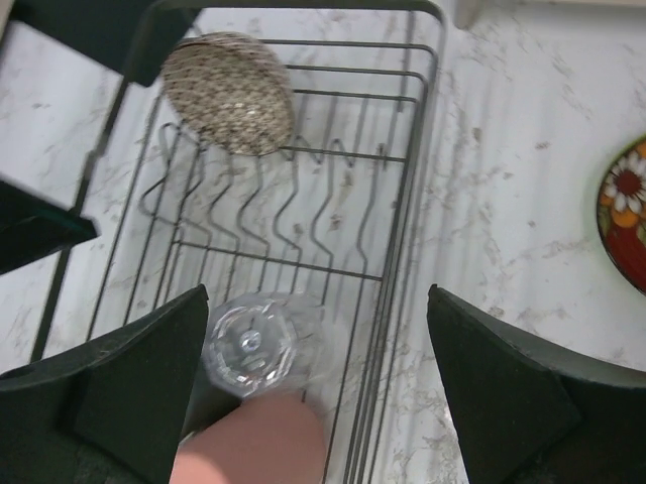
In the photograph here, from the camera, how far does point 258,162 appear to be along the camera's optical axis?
0.41 m

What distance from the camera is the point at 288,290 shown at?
0.37m

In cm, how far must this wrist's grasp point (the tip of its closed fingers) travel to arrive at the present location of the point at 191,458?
12.9

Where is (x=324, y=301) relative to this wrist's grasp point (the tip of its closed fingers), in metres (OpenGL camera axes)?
(0.005, -0.034, -0.214)

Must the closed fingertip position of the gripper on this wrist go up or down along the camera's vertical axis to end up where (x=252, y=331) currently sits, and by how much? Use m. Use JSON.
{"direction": "down", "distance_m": 0.037}

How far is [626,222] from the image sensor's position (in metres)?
0.31

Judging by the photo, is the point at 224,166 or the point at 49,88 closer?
the point at 224,166

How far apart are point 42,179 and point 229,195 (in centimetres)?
24.9

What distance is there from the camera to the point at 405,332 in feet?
1.12

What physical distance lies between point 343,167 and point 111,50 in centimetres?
34.4

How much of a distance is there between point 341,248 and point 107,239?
0.856ft

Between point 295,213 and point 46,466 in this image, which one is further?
point 295,213

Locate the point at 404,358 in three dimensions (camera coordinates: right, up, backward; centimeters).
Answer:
(7.1, -9.9, -33.7)

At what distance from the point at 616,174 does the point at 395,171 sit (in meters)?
0.18

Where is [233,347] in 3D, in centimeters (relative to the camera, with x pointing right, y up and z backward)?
(-5.7, -6.9, -25.9)

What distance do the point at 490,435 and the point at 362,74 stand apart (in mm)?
378

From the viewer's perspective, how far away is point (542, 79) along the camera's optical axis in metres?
0.36

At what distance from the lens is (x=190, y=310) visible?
0.13 m

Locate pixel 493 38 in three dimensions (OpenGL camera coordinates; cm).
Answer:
(16.7, 19.8, -38.0)

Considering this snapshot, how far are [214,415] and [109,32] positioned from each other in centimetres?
48.6

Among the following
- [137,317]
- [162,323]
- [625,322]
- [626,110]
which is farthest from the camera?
[137,317]

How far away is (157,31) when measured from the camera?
47.4 centimetres

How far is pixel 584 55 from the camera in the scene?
1.169 ft

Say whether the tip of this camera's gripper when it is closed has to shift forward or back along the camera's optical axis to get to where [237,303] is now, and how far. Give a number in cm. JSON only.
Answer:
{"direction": "forward", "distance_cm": 11.6}

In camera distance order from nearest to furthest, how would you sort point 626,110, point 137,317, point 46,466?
point 46,466 → point 626,110 → point 137,317

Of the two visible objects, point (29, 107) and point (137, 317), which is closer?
point (137, 317)

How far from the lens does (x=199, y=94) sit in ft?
1.09
